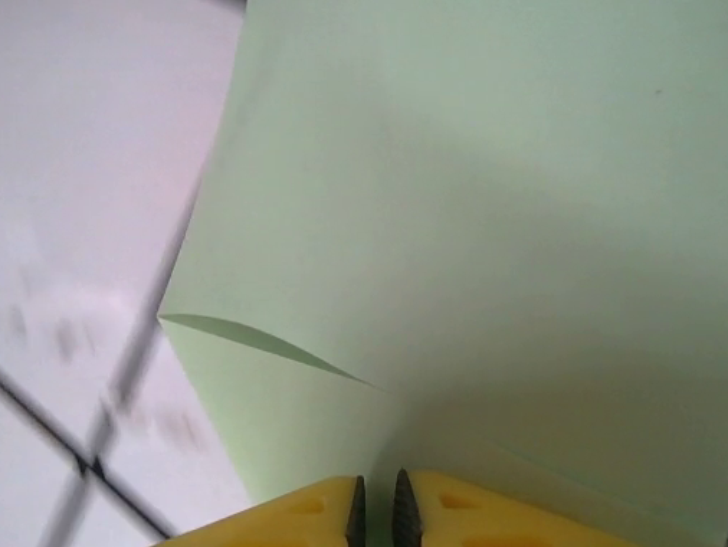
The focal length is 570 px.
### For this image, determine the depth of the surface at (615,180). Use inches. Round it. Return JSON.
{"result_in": 3}

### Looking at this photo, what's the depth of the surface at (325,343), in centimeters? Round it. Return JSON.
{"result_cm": 10}

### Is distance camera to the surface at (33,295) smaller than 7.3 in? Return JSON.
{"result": true}

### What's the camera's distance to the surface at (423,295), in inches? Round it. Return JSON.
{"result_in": 4}

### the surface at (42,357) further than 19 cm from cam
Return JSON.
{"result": false}

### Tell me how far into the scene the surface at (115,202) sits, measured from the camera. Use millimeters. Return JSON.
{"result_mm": 119}

